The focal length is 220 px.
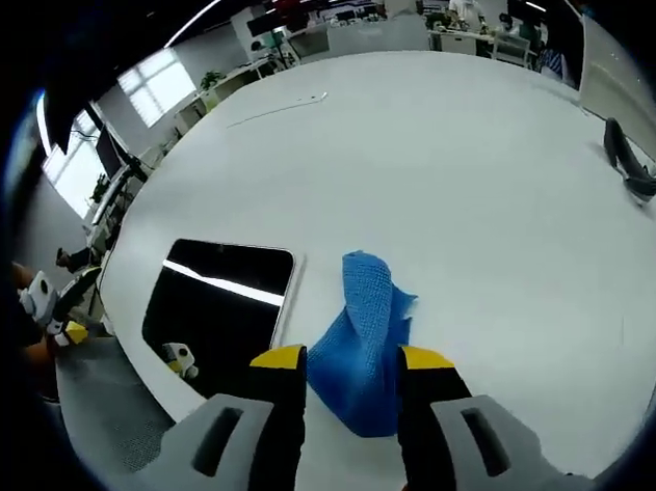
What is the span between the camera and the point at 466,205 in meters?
0.17

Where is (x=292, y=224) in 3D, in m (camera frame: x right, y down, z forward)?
(-0.034, -0.020, 0.210)

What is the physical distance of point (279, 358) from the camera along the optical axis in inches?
3.42

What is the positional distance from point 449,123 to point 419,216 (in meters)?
0.18

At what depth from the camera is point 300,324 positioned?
0.16 m

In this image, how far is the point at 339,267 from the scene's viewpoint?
17.2 cm

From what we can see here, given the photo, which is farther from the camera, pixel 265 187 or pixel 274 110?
pixel 274 110

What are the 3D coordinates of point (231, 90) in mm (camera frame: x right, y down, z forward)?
(-1515, -2375, 2495)

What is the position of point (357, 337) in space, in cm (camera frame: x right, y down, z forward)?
(1.6, 5.3, 11.7)

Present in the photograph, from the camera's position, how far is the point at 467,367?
4.13 inches

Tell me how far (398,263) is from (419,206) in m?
0.06

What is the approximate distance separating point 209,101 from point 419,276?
387.1 centimetres

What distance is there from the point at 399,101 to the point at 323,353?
37.5 centimetres

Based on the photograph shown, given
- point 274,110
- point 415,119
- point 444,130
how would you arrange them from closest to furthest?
point 444,130, point 415,119, point 274,110

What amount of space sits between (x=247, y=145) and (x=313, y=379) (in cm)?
38.0

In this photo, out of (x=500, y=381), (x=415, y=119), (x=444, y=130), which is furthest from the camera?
(x=415, y=119)

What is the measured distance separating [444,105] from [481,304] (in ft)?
1.03

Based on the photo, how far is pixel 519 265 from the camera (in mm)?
123

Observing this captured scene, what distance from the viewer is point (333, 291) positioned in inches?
6.42

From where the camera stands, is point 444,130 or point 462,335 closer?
point 462,335

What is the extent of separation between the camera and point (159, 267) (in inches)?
10.25

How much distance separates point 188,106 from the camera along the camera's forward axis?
307.2 cm

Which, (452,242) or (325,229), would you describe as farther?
(325,229)
